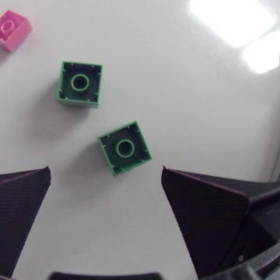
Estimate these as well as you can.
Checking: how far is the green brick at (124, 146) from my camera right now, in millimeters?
134 mm
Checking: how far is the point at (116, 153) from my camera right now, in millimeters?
130 mm
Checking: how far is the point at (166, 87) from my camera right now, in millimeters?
160 mm
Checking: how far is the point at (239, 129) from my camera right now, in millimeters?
189 mm
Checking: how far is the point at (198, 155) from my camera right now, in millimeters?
171 mm
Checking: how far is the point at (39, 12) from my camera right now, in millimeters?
124 mm
